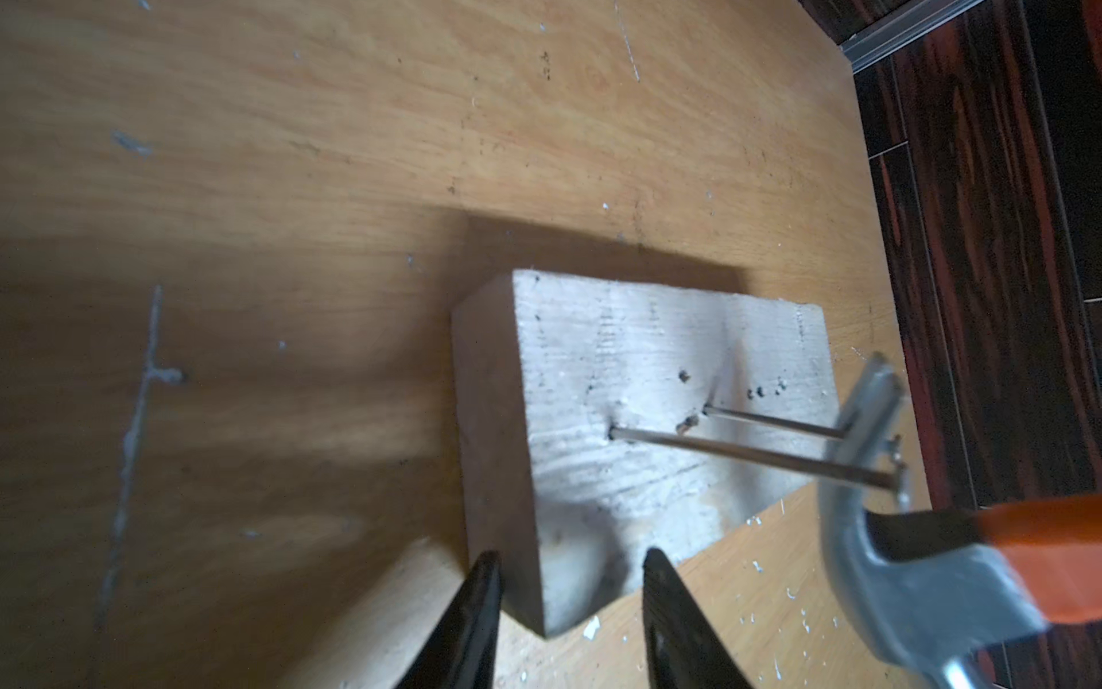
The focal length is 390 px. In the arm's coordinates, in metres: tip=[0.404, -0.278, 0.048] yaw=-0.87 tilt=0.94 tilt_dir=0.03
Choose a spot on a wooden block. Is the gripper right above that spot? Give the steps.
Wooden block: pixel (627, 368)
Going straight down, the gripper lands at: (563, 565)
Error right in the image ~ 0.017 m
Error up in the image ~ 0.047 m
Image right, in the arm's axes = (cos(yaw), sin(yaw)) = (cos(-0.87), sin(-0.87)) = (0.645, -0.764)
Image up, in the arm's axes = (-sin(yaw), cos(yaw)) = (0.764, 0.645)
Move = error right * image right + error up * image up = 0.017 * (0.645, -0.764) + 0.047 * (0.764, 0.645) = (0.047, 0.017) m
New position = tip + move = (0.404, -0.278) + (0.047, 0.017) = (0.451, -0.261) m
Distance to move = sqrt(0.047**2 + 0.017**2) = 0.050 m
Lined up (within 0.02 m)? 0.050 >= 0.02, so no
